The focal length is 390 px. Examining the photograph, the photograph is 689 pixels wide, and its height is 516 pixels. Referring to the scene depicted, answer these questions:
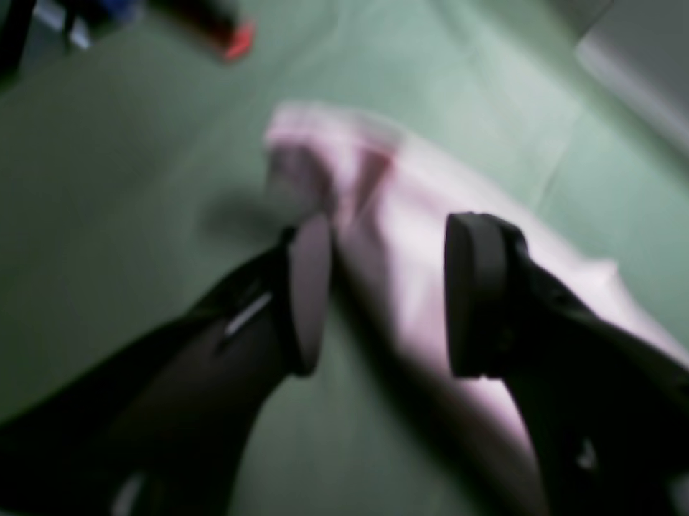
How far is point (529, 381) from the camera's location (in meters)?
0.081

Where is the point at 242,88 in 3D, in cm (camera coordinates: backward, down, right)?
(-29.5, -12.3, -7.2)

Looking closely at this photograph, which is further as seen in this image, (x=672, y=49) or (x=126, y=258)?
(x=672, y=49)

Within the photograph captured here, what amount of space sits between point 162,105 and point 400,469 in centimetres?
26.9

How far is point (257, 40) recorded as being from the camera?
0.319m

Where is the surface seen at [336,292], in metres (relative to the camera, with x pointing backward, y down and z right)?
(-0.246, 0.021, -0.004)

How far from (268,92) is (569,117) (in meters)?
0.315

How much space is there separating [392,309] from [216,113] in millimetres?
180

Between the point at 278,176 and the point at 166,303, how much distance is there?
0.106 m

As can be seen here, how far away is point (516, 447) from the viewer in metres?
0.216

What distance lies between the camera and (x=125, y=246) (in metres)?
0.226

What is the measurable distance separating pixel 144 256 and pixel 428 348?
16.8 cm

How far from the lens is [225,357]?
7.7 cm

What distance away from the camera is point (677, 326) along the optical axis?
12.35 inches

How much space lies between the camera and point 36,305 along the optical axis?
204mm

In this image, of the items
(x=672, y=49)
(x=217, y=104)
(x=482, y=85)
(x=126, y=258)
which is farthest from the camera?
(x=672, y=49)

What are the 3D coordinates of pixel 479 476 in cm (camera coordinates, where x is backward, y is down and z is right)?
(-21.8, 12.9, 7.9)

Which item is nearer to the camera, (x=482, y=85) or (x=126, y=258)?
(x=126, y=258)

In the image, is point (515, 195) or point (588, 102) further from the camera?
point (588, 102)

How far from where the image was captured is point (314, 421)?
0.693ft

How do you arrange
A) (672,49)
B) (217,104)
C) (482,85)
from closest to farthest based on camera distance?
(217,104) < (482,85) < (672,49)

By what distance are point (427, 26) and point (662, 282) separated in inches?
13.49

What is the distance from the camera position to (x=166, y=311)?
217 millimetres
